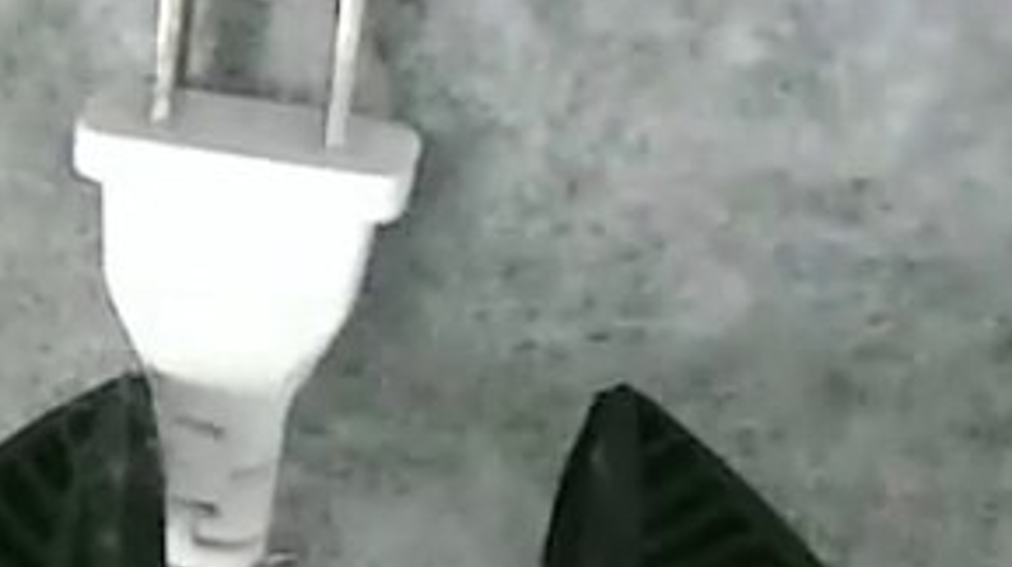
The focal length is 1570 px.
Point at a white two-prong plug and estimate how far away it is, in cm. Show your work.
Location: (250, 201)
Opposite edges: (101, 188), (358, 292)
Span in pixels = √((358 - 101)² + (292 - 188)²) = 277 px
Actual span ≈ 2.0 cm
Depth = focal length × actual span / span in pixels = 1570 × 2.0 / 277 = 11.3 cm
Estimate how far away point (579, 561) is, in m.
0.110
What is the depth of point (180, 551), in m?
0.127
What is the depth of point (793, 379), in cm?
12.8
